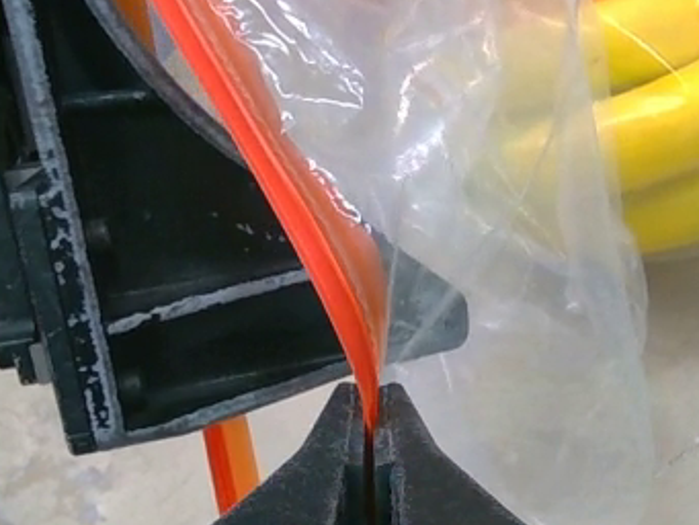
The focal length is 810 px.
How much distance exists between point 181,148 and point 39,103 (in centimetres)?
2.7

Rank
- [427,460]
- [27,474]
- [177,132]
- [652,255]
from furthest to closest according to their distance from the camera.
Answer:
[27,474], [652,255], [177,132], [427,460]

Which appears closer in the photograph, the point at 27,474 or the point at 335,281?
the point at 335,281

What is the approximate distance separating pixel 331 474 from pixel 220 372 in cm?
7.0

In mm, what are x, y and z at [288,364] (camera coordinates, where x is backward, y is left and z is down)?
(-168, 13, 21)

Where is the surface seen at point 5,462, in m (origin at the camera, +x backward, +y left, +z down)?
(-0.484, 0.208, 0.121)

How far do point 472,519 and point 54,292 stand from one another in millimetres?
91

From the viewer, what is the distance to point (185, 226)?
157 mm

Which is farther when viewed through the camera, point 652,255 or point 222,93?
point 652,255

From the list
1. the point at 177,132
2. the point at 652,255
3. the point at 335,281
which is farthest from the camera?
the point at 652,255

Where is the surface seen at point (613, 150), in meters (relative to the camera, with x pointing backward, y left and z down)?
(-0.294, -0.097, -0.041)

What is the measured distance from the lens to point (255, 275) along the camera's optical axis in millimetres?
162

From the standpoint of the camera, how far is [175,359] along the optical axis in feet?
0.52

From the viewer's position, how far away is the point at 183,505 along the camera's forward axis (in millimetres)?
415

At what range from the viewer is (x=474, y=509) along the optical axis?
86 mm

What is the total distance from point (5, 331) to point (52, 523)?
33.2 cm

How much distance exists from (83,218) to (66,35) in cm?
3.1

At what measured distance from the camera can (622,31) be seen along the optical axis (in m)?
0.30

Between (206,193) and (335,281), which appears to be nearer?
(335,281)

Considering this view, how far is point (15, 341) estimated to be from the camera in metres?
0.16

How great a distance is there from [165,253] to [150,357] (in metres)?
0.02

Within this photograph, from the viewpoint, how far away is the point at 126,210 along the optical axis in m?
0.15

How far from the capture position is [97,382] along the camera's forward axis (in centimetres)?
14.7
